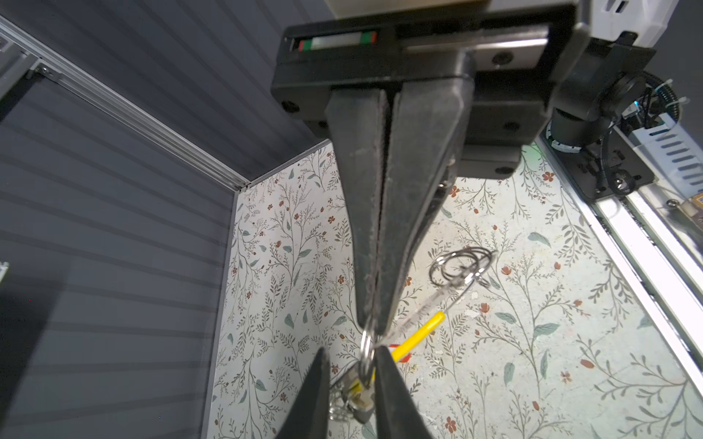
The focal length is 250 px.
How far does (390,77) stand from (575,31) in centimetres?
5.0

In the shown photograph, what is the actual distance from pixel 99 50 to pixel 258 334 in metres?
0.606

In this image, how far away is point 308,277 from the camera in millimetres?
508

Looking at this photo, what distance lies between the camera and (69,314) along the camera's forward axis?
405mm

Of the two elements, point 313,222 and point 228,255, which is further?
point 228,255

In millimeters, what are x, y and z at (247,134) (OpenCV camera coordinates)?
(-283, -216, 672)

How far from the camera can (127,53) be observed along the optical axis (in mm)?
484

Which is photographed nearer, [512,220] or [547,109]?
[547,109]

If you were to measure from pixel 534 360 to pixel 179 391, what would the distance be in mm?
635

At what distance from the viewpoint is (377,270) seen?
8.5cm

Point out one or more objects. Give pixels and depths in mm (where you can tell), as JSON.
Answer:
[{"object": "key", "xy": [359, 403]}, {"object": "floral table", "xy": [533, 304], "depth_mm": 315}, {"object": "keyring", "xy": [368, 357]}]

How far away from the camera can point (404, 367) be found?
36.1 cm

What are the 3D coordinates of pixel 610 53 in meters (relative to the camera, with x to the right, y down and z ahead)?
(0.249, -0.150, 0.237)

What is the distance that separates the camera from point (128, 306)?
1.559 feet

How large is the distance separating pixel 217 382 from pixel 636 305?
68.6 centimetres

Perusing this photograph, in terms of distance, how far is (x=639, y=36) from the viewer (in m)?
0.225

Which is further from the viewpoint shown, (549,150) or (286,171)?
(286,171)

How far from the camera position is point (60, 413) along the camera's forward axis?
0.368 metres
